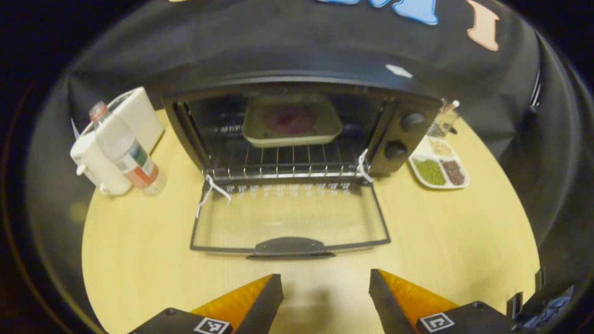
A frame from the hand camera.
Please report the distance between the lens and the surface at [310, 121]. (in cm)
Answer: Around 33.6 centimeters.
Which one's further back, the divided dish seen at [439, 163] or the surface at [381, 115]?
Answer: That would be the divided dish seen at [439, 163].
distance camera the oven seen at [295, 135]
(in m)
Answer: Around 0.320 meters.
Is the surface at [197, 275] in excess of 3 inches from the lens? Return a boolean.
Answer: True
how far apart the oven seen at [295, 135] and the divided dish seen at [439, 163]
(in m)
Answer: ~0.301 meters
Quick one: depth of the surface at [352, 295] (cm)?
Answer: That's 19.6 centimeters.
